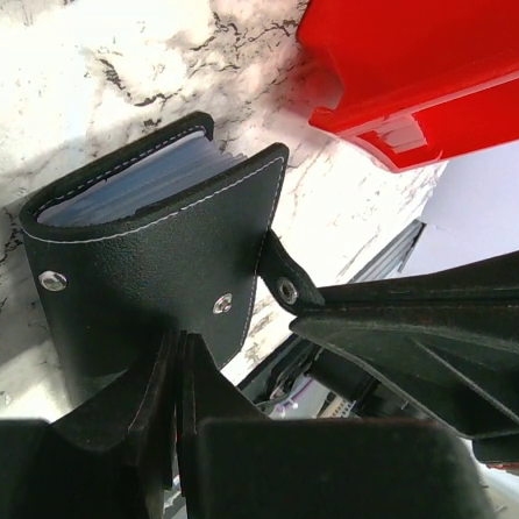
To grab the red plastic bin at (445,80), do I steer left or right?

right

Quick one: fingertip distance to the card holder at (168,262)?

3.6 centimeters

Range to the red plastic bin?

12.8 centimeters

